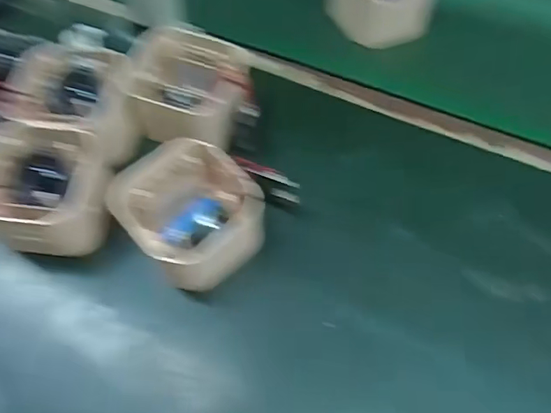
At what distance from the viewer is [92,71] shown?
43.9cm

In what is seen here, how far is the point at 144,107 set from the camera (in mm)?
466

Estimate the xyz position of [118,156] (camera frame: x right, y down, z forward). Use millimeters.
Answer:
(-135, -43, 434)

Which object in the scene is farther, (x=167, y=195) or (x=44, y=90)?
(x=44, y=90)

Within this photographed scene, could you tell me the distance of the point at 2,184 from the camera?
0.40 meters

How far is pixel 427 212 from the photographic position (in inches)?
16.24

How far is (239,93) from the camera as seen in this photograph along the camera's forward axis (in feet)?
1.41

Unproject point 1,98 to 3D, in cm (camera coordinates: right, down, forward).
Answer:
(-22.7, -8.9, 41.6)

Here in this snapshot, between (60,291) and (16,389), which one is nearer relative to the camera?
(16,389)

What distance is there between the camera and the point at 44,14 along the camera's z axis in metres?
0.54

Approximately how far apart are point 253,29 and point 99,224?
40.4cm

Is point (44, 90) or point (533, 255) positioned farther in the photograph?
point (44, 90)

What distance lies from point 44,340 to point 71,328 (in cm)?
2.0

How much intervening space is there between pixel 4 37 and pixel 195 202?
281 mm

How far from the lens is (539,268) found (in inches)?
15.59

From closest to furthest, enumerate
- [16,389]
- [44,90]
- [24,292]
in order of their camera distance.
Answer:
[16,389] < [24,292] < [44,90]

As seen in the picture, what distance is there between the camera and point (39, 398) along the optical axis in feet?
1.18

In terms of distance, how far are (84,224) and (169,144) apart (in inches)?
3.60

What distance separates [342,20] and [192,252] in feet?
1.05

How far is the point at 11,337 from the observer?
38.6cm

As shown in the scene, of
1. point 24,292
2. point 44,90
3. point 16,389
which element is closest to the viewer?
point 16,389

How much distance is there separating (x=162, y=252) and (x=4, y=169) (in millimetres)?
156

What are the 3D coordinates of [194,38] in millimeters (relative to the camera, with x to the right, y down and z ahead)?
(-73, -153, 456)
